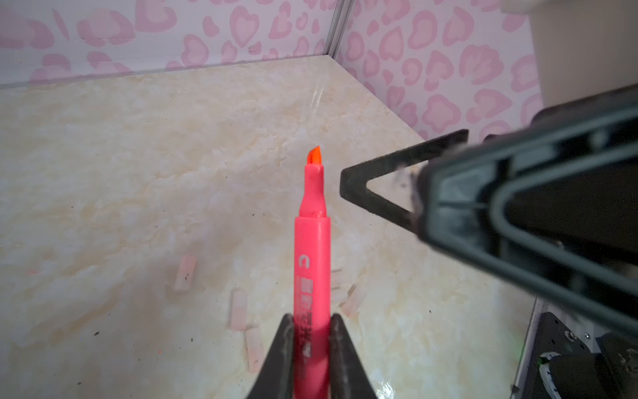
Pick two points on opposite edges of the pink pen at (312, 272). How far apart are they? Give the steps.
Actual size ≈ 1.4 cm
Edges: (294, 272), (330, 272)
Apparent size = 330 - 294 = 36 px
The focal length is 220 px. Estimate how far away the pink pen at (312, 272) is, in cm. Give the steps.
Distance = focal length * actual size / apparent size = 220 * 1.4 / 36 = 8.6 cm
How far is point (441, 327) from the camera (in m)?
0.301
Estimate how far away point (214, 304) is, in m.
0.242
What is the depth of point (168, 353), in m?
0.210
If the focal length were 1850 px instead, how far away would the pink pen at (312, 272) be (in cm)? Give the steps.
Distance = focal length * actual size / apparent size = 1850 * 1.4 / 36 = 71.9 cm
